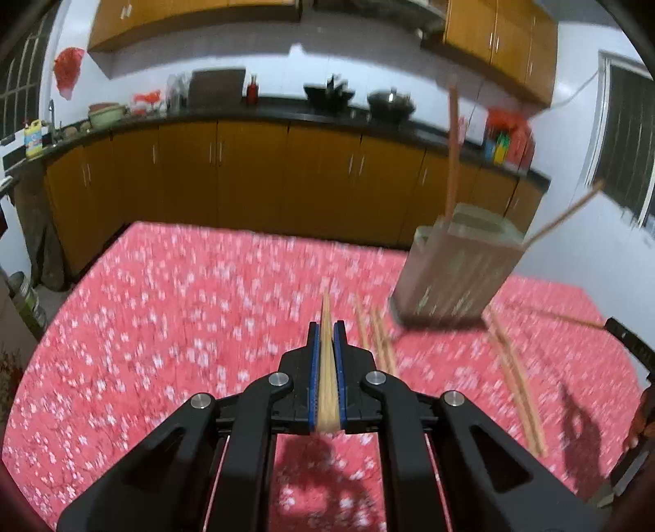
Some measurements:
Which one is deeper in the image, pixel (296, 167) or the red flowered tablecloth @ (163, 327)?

pixel (296, 167)

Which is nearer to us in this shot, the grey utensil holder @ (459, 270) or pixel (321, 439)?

pixel (321, 439)

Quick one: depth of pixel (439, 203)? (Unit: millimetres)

1441 millimetres

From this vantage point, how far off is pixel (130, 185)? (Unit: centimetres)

118.0 centimetres

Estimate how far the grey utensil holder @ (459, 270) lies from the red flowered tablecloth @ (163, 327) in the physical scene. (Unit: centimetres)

32.4 centimetres

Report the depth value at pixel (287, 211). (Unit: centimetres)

142.2 centimetres

